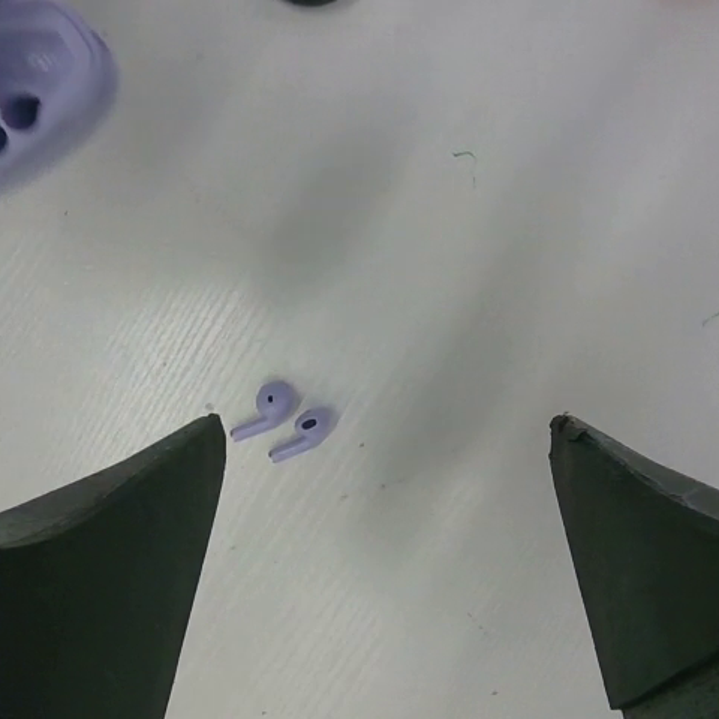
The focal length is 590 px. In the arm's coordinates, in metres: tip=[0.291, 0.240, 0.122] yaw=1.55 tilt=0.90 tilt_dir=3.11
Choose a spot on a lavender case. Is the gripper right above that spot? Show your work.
Lavender case: pixel (15, 78)
Spot straight below the gripper: (384, 401)
Offset right in the image ≈ -0.161 m
Offset up in the image ≈ 0.140 m
Image right, in the arm's axes = (cos(yaw), sin(yaw)) = (cos(1.55), sin(1.55)) = (0.021, 1.000)
Image up, in the arm's axes = (-sin(yaw), cos(yaw)) = (-1.000, 0.021)
Move = offset right * image right + offset up * image up = -0.161 * (0.021, 1.000) + 0.140 * (-1.000, 0.021) = (-0.143, -0.158) m
Target = tip + move = (0.291, 0.240) + (-0.143, -0.158) = (0.148, 0.082) m
Length of the move = sqrt((-0.143)^2 + (-0.158)^2) = 0.213 m
Lined up (within 0.02 m)? 0.213 >= 0.02, so no
